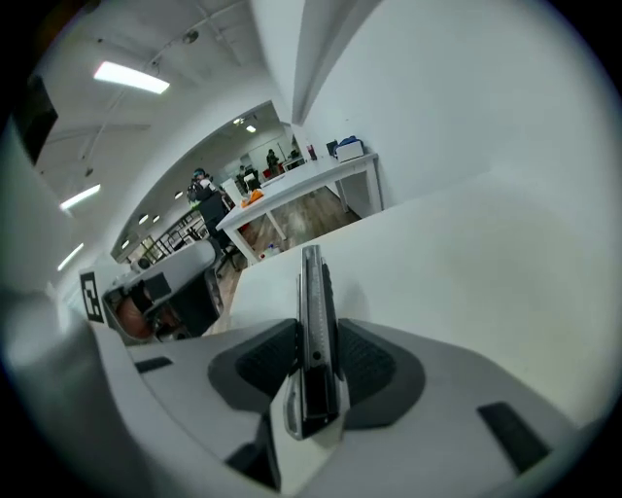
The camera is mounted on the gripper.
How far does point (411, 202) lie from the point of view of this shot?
23.6 centimeters
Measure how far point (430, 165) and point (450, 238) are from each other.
42.9 centimeters
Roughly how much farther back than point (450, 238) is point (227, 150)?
351.6 centimeters
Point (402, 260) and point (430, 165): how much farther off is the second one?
23.2 centimeters
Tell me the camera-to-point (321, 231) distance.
177.3 centimeters
